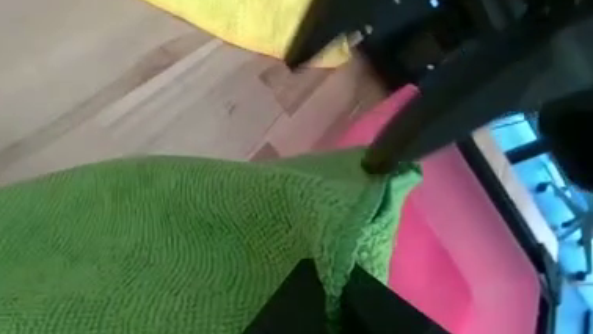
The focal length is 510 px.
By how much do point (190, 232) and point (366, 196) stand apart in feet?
0.150

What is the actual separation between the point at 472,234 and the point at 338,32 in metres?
0.508

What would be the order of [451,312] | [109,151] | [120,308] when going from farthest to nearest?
[451,312] > [109,151] > [120,308]

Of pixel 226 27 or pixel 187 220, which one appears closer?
pixel 187 220

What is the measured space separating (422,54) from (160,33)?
0.312 metres

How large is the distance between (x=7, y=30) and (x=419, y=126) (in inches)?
9.87

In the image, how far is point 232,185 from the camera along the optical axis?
0.430 feet

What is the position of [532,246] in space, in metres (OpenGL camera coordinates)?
(0.316, -0.108, -0.690)

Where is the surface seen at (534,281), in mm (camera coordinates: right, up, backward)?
(310, -150, -668)

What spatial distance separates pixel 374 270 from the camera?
0.107 meters

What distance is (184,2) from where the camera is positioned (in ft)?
1.217

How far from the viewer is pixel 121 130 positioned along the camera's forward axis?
0.306 meters

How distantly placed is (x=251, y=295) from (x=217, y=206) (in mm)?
29

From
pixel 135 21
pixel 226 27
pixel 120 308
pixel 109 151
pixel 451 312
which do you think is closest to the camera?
pixel 120 308

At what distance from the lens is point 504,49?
0.129 metres

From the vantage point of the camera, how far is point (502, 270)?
610 millimetres

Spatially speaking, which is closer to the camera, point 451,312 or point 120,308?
point 120,308

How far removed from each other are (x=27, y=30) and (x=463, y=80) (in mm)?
255

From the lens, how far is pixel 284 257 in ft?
0.369

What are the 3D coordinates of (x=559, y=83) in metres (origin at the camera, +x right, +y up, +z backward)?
(0.062, 0.020, -0.124)

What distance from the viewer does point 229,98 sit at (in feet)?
1.258

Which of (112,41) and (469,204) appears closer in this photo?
(112,41)

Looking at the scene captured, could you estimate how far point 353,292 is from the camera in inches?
3.43
